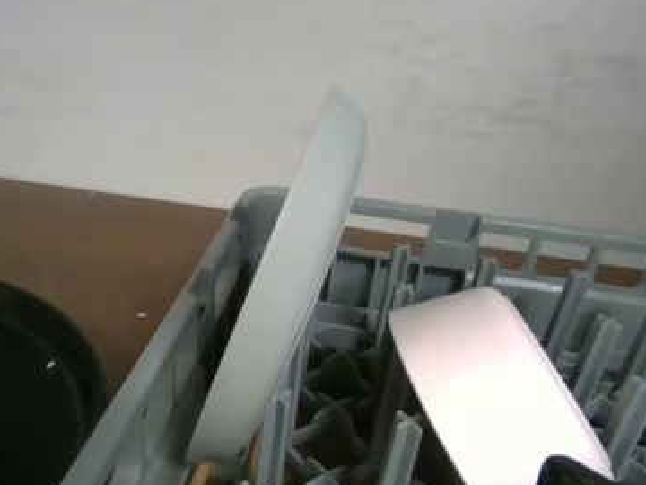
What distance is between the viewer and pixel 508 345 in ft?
0.842

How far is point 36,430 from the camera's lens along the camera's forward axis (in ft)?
1.027

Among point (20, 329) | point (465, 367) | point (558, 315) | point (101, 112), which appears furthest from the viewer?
point (101, 112)

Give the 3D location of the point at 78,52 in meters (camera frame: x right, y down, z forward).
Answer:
(-0.257, -0.199, 0.589)

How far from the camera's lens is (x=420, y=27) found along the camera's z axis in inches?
22.03

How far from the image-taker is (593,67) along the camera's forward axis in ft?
1.851

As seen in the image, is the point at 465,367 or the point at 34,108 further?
the point at 34,108

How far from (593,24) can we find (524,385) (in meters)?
0.421

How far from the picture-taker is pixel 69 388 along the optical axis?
1.141 feet

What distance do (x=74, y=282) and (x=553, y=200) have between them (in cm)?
46.5

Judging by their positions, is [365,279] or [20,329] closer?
[20,329]

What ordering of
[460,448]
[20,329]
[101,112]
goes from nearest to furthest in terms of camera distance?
[460,448] → [20,329] → [101,112]

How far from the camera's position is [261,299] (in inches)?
8.21

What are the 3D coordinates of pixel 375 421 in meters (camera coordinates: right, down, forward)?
(0.028, 0.097, 0.317)

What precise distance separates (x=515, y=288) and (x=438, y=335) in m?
0.190

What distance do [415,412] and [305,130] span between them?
407 mm

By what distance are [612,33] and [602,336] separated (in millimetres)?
309

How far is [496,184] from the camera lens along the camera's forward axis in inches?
24.13

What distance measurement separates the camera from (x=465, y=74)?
574 mm

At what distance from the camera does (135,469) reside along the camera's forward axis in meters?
0.217

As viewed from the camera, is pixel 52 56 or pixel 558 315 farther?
pixel 52 56

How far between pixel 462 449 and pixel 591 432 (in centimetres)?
5.3

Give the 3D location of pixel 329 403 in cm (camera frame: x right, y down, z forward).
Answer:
(0.3, 9.4, 34.0)
